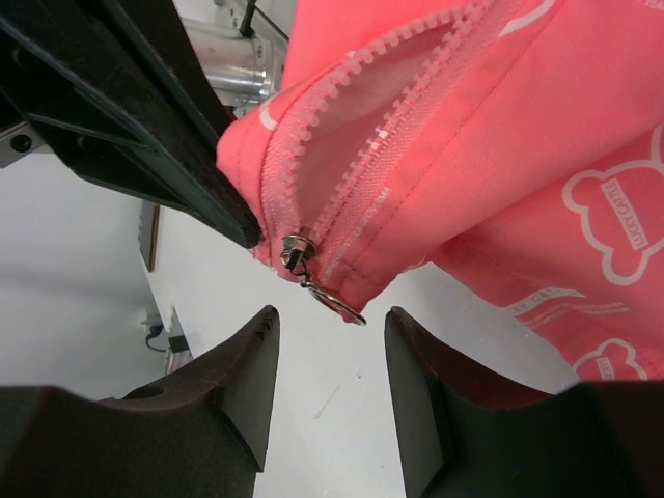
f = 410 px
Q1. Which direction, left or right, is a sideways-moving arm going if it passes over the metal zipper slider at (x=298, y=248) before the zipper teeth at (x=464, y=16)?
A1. right

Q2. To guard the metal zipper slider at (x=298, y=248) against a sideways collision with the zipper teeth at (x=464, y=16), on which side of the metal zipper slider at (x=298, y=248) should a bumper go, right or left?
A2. right

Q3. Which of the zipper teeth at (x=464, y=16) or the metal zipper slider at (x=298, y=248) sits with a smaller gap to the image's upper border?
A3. the zipper teeth

